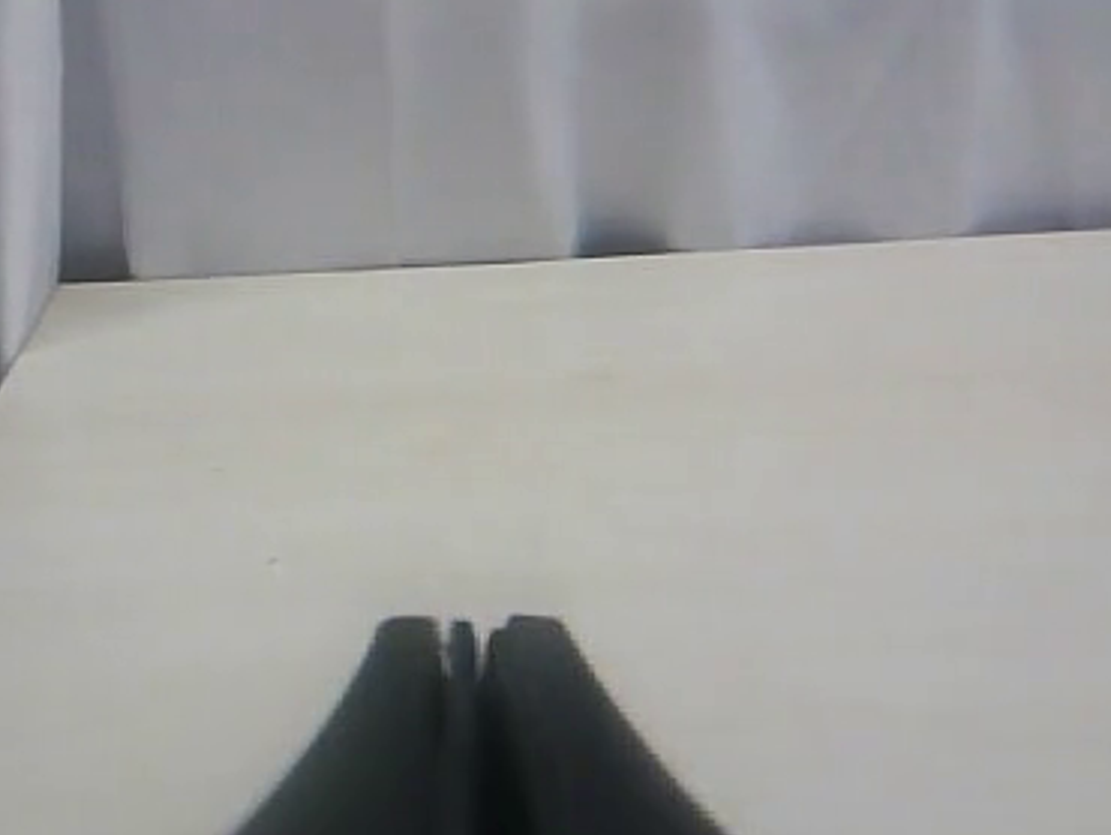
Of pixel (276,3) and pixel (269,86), pixel (276,3) is higher.
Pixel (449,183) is 4 cm above the table.
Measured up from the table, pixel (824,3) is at 11 cm.
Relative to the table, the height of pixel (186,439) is 0 cm.
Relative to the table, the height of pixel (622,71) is 9 cm.
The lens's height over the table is 28 cm.
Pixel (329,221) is 3 cm above the table.
